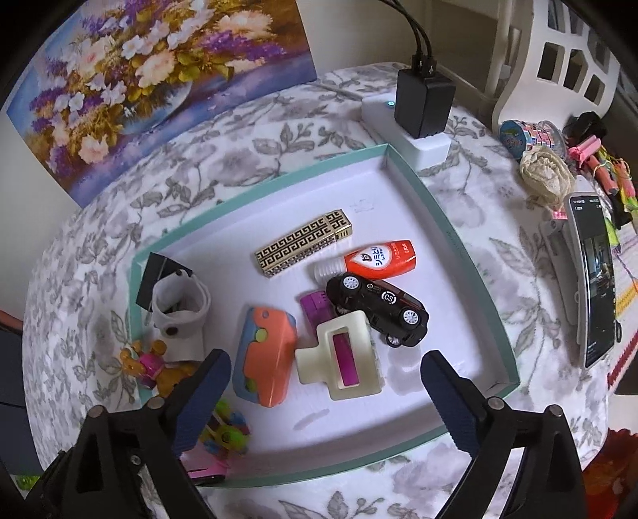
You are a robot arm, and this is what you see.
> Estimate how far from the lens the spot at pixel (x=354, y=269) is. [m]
approximately 0.173 m
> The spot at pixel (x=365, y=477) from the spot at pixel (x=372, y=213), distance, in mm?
approximately 220 mm
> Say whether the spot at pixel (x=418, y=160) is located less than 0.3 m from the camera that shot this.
yes
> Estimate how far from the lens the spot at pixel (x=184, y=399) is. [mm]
approximately 70 mm
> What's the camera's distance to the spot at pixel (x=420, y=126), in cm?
approximately 18.3 cm
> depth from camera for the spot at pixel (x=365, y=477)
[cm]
approximately 14.0 cm
